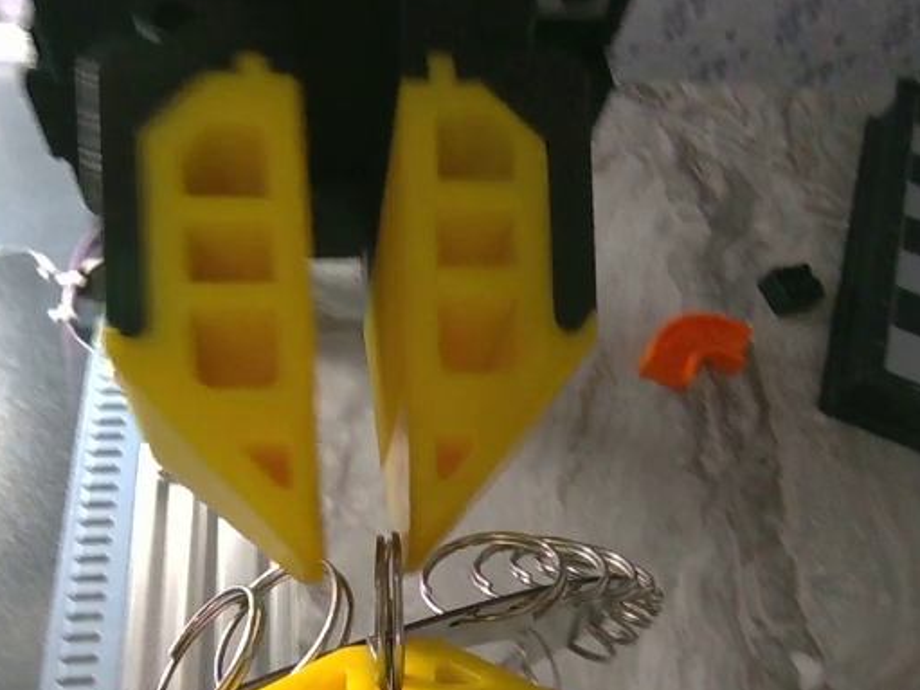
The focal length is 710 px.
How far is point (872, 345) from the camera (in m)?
0.468
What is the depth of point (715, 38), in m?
0.680
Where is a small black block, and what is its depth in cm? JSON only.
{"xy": [789, 289], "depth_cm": 51.7}
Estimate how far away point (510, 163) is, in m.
0.097
